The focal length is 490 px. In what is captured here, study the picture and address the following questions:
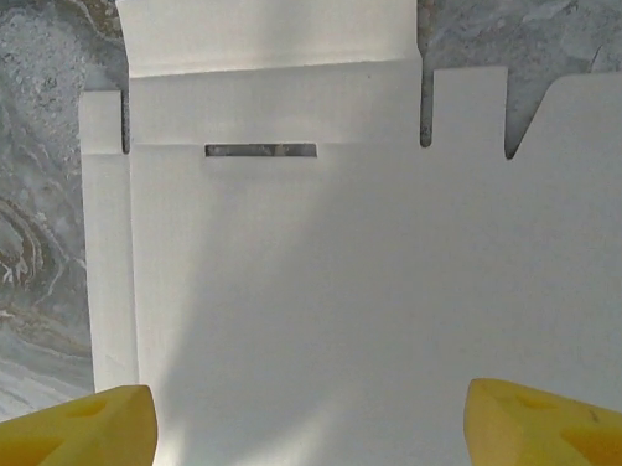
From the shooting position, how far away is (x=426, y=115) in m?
0.176

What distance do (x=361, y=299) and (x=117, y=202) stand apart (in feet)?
0.406

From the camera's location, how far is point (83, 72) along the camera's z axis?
0.223 meters

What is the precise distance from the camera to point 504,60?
0.542 ft

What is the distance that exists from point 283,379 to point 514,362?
0.311ft

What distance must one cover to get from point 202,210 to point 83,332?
0.098 meters

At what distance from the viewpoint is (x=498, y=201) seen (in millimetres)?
173

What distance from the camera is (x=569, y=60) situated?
0.521ft

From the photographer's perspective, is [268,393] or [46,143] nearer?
[268,393]

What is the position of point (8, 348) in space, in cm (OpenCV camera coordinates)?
(-16.9, 6.5, 26.7)

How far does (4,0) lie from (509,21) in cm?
23.3

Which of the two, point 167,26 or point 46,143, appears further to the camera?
point 46,143

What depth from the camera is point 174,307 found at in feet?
0.741

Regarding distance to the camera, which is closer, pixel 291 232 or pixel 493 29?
pixel 493 29

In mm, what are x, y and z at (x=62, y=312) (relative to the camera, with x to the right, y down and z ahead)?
(-129, 42, 250)

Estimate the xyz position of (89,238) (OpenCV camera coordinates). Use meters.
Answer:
(-0.109, 0.003, 0.236)

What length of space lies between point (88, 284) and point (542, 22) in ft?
0.744

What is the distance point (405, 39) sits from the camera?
17.5 centimetres

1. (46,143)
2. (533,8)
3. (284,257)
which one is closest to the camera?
(533,8)

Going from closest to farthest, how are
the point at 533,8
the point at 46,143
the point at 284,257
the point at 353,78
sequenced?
the point at 533,8, the point at 353,78, the point at 284,257, the point at 46,143

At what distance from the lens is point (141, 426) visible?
8.9 centimetres

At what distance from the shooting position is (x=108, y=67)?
21.8 cm

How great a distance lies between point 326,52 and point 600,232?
11.7 cm
